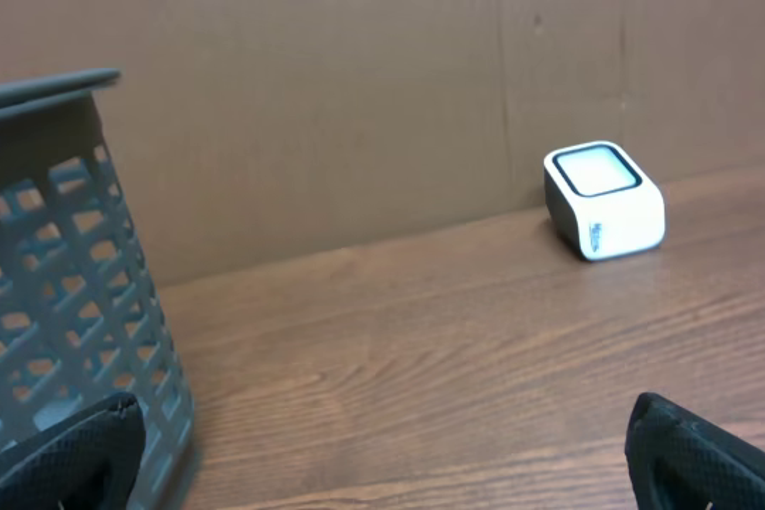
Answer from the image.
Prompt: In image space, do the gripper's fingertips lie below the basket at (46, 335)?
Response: yes

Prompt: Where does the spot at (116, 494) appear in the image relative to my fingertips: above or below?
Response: below

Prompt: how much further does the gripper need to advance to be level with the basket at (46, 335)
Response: 3.9 in

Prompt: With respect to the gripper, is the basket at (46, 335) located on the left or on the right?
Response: left

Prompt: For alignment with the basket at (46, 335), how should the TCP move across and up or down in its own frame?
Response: left: 5.9 in, down: 2.0 in

